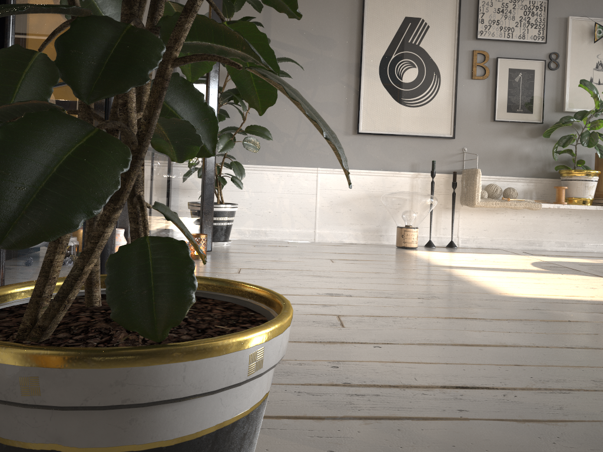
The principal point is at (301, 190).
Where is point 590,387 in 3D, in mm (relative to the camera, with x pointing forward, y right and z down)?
(1193, 661, 452)

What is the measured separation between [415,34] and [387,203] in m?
1.44

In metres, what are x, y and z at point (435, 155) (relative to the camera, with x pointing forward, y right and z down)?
(4.29, 1.10, -0.29)

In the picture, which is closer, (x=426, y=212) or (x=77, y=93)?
(x=77, y=93)

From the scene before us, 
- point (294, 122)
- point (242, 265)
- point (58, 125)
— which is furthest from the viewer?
point (294, 122)

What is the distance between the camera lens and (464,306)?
1997mm

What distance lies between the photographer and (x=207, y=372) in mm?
437

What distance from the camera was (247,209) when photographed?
419 cm

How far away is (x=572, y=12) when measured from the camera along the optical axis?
435 cm

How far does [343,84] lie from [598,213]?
2.40 m

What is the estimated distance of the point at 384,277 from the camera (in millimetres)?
2603

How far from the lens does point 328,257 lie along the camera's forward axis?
128 inches

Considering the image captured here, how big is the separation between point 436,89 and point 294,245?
1738mm

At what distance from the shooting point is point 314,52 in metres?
4.22

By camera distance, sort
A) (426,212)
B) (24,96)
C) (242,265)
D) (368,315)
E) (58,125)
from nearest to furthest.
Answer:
(58,125) < (24,96) < (368,315) < (242,265) < (426,212)

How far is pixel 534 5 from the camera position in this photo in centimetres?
431

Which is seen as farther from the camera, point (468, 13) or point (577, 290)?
point (468, 13)

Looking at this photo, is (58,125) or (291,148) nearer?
(58,125)

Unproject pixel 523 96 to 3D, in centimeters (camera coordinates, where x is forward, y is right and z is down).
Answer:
(431, 184, -77)

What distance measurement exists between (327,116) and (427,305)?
247 cm

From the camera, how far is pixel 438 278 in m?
2.65

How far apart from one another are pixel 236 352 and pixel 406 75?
13.3ft

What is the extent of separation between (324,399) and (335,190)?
321cm
